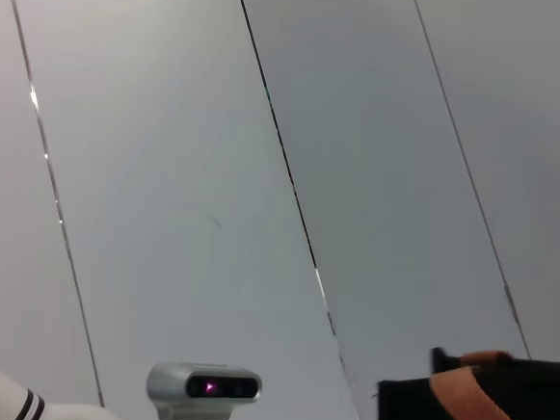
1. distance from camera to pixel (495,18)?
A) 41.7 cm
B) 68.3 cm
B
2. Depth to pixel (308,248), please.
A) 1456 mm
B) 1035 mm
B
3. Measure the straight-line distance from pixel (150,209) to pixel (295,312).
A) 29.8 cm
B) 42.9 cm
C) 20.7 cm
A
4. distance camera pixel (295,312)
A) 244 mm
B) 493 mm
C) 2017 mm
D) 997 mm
D
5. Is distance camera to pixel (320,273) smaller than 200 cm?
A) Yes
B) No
A
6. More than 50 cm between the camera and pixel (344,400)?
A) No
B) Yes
B
